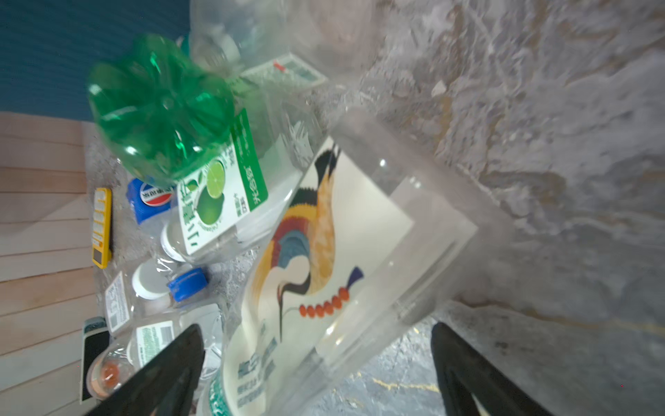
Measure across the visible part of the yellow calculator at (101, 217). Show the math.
True size ≈ 14.1 cm
Opposite edges: (101, 188), (101, 268)
Apparent size = 268 − 188 = 80 px
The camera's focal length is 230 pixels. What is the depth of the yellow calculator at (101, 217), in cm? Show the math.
Distance = focal length × true size ÷ apparent size = 230 × 14.1 ÷ 80 = 40.5 cm
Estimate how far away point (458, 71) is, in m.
0.101
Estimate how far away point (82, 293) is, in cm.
57.9
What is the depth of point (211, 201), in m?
0.148
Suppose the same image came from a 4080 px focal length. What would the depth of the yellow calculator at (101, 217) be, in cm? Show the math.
Distance = focal length × true size ÷ apparent size = 4080 × 14.1 ÷ 80 = 719.1 cm
